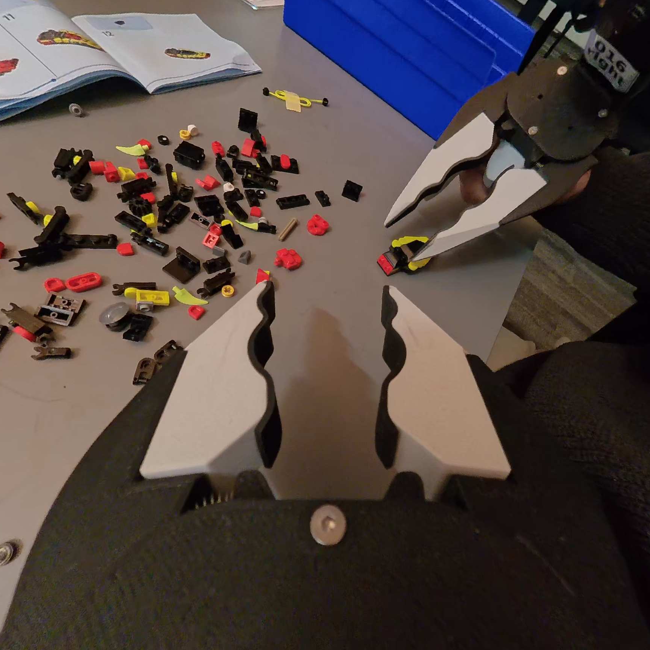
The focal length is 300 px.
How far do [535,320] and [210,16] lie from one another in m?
1.588

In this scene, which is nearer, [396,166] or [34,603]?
[34,603]

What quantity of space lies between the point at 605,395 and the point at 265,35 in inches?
20.15

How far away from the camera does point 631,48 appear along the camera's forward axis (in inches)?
5.98

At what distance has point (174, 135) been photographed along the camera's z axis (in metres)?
0.250

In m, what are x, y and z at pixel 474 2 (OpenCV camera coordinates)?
(0.213, -0.457, 0.413)

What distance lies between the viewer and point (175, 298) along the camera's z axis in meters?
0.190

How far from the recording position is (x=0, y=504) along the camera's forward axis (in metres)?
0.129

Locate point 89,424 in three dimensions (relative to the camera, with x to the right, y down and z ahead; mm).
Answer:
(-112, 48, 150)

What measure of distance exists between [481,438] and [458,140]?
0.228m

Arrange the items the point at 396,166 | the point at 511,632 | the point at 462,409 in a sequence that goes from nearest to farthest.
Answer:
the point at 511,632, the point at 462,409, the point at 396,166

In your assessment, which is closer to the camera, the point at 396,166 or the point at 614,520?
the point at 614,520

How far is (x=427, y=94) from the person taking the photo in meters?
0.356

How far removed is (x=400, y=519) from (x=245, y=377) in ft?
0.169

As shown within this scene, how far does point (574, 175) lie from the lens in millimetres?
200

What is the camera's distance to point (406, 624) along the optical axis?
0.041m

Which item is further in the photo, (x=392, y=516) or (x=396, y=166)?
(x=396, y=166)

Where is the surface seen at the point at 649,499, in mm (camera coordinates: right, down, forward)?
(151, 81, 138)

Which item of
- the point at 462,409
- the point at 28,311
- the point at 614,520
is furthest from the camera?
the point at 28,311

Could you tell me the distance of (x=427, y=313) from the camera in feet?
0.815

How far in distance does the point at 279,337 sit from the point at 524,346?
24.8 centimetres

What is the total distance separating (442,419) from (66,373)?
0.584 ft

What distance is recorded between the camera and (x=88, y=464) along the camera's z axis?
6.5 centimetres
